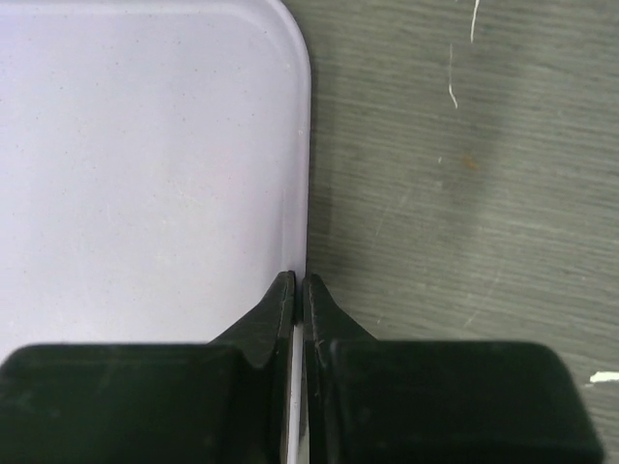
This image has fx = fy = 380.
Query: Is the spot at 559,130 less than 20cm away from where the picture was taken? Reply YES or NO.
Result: YES
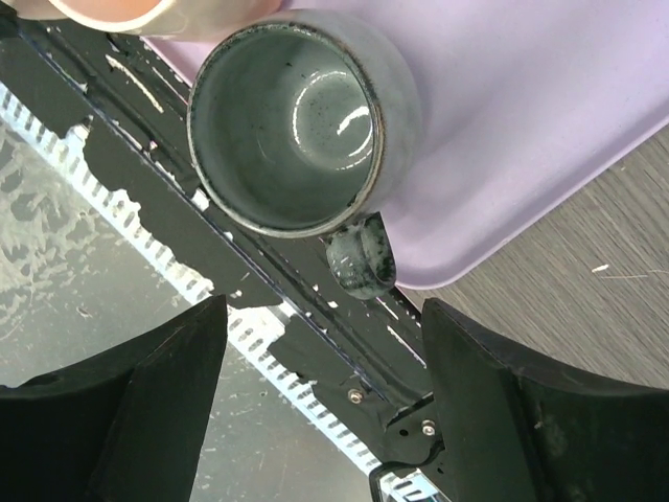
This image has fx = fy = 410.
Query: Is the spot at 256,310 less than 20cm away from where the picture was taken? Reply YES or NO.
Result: NO
